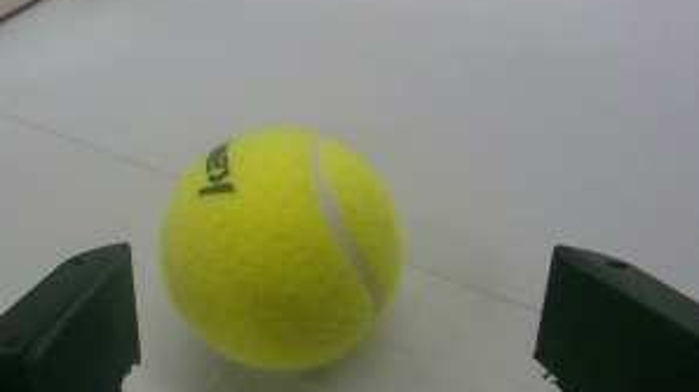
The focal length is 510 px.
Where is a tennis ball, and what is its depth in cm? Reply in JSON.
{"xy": [282, 235], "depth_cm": 11.5}
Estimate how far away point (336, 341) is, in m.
0.13
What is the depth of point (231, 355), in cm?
13.3
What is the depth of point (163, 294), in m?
0.19
